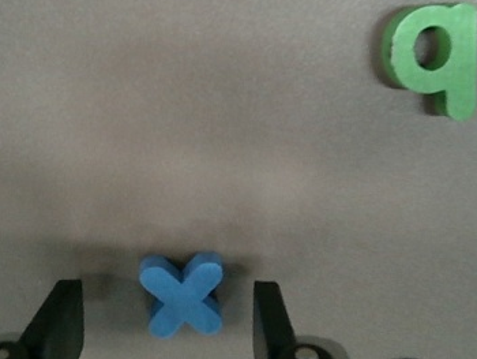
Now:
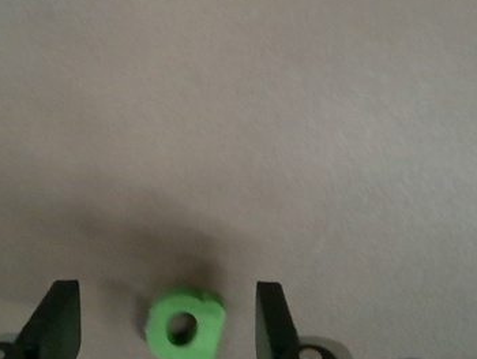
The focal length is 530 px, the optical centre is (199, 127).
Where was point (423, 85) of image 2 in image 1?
out of view
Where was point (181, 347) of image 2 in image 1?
[439, 71]
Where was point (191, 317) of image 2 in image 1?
[435, 39]
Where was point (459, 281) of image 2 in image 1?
out of view
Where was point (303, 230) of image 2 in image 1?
out of view
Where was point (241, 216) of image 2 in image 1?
out of view
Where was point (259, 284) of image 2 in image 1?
on the gripper
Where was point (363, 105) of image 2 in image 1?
out of view
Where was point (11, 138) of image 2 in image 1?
out of view
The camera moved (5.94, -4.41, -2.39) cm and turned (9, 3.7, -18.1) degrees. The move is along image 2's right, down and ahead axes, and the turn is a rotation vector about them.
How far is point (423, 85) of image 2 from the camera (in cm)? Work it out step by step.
Same point in image 1: out of view, so can't triangulate
Depth ~ 17.4 cm
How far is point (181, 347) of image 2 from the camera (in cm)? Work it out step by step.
Same point in image 1: (439, 71)
Lens distortion: small
Corrected for the turn = (439, 71) rotated by (-9, -3.7, 18.1) degrees = (393, 224)
Parallax in x = 393 - 181 = 212 px
Pixels from centre = 393 - 199 = 194 px
Depth = (focal length * move right - pixels from centre * move ahead) / parallax = (530 * 5.94 - 194 * (-2.39)) / 212 = (3148.2 - (-463.66)) / 212 = 3611.86 / 212 = 17.0 cm
